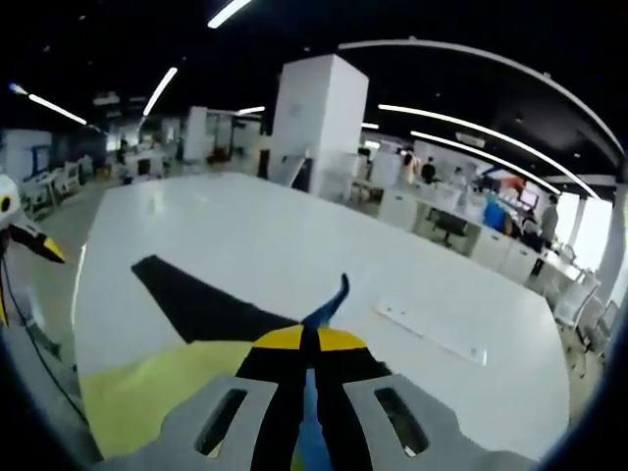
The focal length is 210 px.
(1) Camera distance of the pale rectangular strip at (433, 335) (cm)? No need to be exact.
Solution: 35 cm
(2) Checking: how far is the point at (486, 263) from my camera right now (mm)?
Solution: 1567 mm
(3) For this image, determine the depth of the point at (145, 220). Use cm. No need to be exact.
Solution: 62 cm
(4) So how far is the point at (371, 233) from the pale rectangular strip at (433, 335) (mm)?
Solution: 533 mm
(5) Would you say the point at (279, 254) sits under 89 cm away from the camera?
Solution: Yes
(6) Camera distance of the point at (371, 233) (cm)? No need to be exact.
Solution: 83 cm
